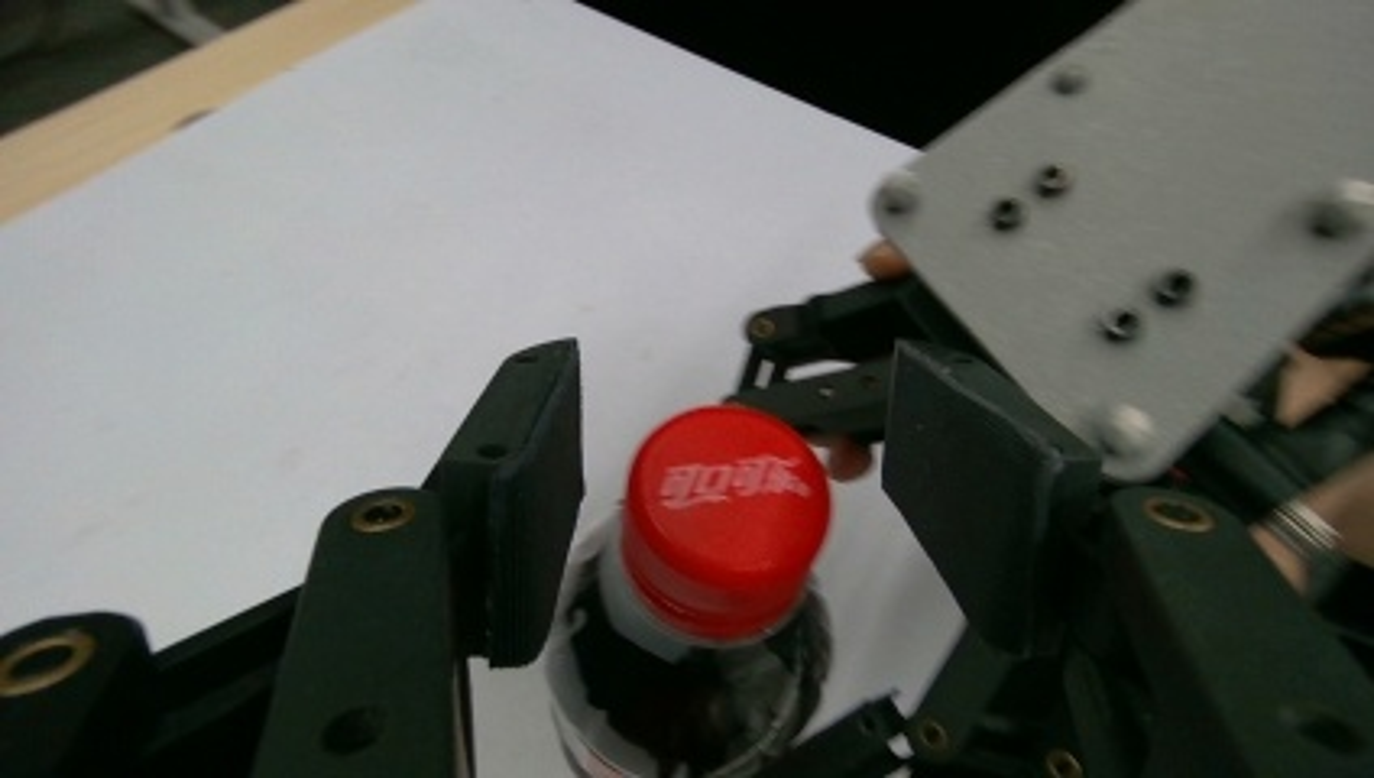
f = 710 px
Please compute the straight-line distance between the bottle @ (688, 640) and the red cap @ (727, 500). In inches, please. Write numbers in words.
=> One inch.
